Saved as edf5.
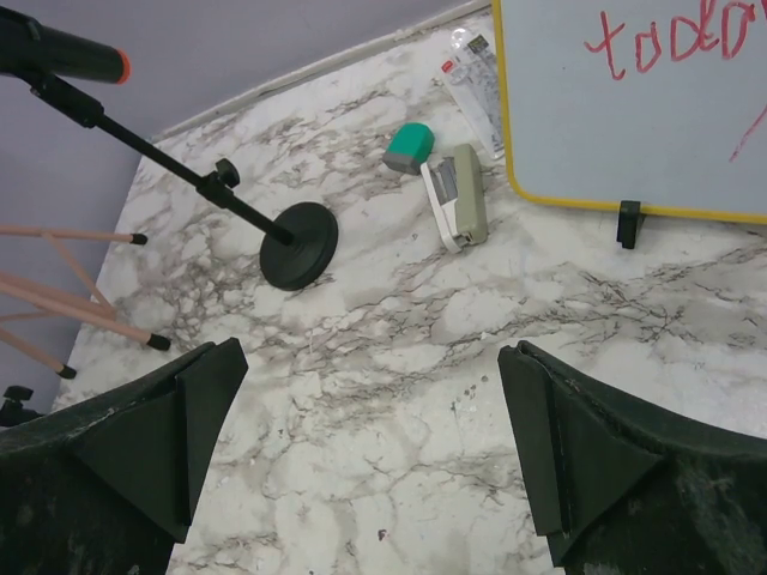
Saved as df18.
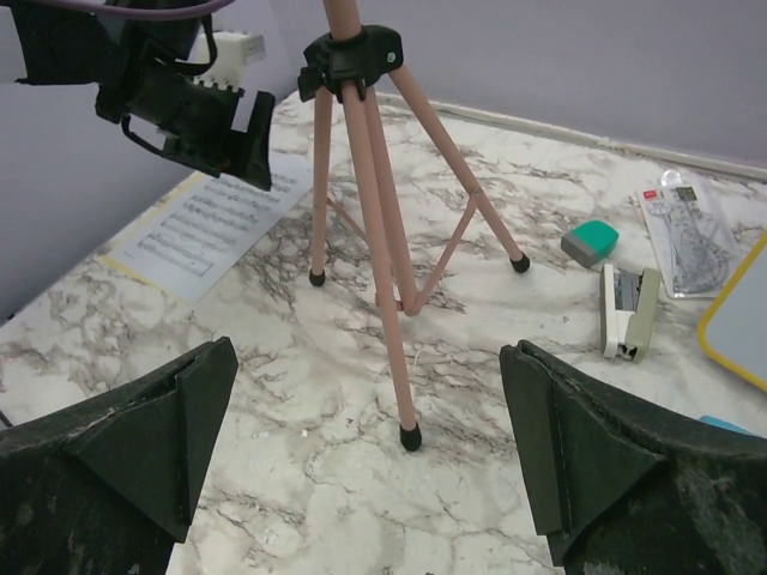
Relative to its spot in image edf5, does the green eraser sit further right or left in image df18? Right.
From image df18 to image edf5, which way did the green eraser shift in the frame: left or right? Left.
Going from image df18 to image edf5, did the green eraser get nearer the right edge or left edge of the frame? Left edge.
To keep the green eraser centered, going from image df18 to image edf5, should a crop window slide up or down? Up.
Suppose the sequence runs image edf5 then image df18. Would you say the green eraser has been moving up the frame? No.
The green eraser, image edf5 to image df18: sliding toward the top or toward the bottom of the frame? Toward the bottom.
